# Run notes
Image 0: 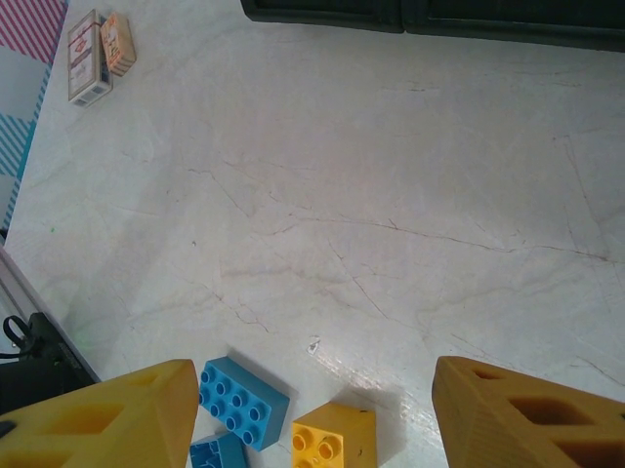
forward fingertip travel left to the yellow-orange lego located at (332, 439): 5.7 centimeters
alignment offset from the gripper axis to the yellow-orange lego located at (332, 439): Right: 1.0 centimeters, down: 10.2 centimeters
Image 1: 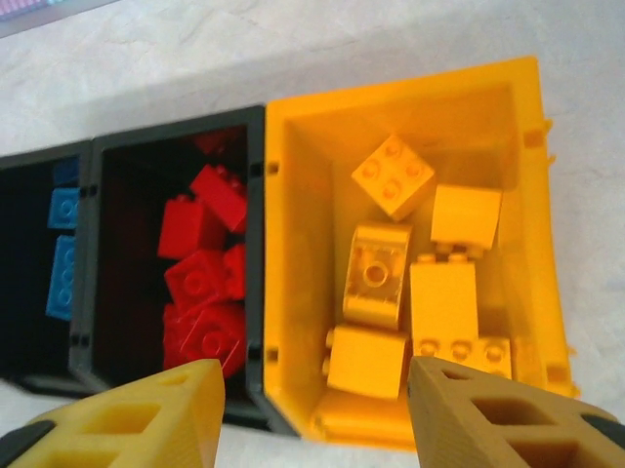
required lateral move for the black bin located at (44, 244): Left
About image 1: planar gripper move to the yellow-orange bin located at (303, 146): Left: 0.5 centimeters, up: 2.4 centimeters
